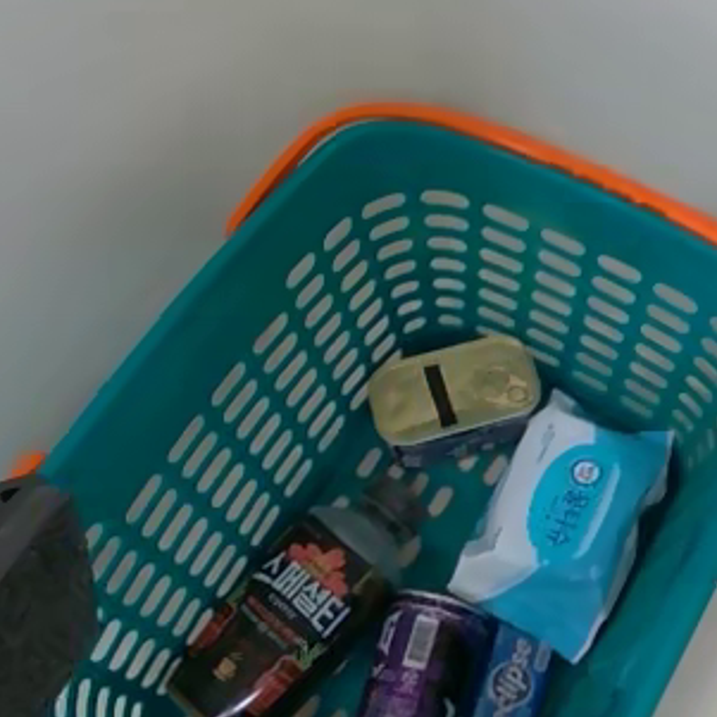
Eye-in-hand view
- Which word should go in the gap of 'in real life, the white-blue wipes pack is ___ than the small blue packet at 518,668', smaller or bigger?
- Bigger
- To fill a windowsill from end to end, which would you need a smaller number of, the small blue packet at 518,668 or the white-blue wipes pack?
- The white-blue wipes pack
